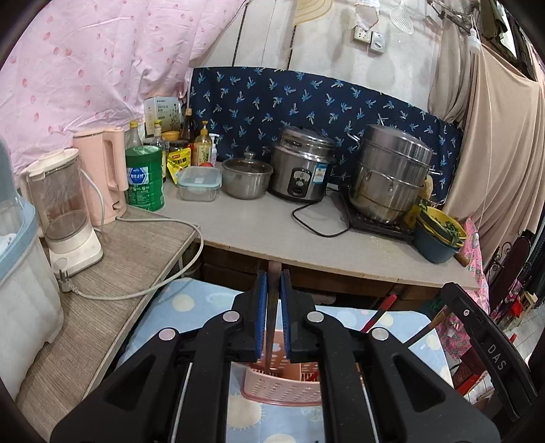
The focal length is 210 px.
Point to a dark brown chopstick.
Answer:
(272,327)

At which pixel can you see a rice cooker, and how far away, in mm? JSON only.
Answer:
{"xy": [301, 163], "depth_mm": 696}

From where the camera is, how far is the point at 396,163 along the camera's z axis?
559 millimetres

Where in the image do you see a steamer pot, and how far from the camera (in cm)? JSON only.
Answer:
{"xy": [391, 173], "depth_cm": 58.1}

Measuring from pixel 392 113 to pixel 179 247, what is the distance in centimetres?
101.3

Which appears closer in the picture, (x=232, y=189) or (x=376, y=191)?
(x=376, y=191)

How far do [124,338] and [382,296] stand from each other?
812 millimetres

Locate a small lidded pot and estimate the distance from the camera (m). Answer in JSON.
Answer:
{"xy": [246, 173], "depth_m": 0.683}

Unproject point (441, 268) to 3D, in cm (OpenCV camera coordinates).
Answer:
(62.2, 17.6, 57.6)

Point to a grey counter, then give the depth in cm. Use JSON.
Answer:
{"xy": [272, 228], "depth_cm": 60.9}

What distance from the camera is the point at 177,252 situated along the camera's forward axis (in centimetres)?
40.9

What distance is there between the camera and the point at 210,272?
716 mm

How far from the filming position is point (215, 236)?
527 mm

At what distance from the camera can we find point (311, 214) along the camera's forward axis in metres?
0.73

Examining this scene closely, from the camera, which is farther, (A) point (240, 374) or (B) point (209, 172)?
(B) point (209, 172)

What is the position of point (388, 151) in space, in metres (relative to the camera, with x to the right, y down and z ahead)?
(0.362, -0.217, 0.561)

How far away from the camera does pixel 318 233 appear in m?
0.62

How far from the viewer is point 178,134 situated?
0.80m

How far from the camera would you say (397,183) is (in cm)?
57.9

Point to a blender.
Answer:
[64, 208]

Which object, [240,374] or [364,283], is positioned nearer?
[240,374]

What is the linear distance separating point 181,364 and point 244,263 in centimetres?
61.4

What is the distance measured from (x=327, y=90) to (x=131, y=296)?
0.99m
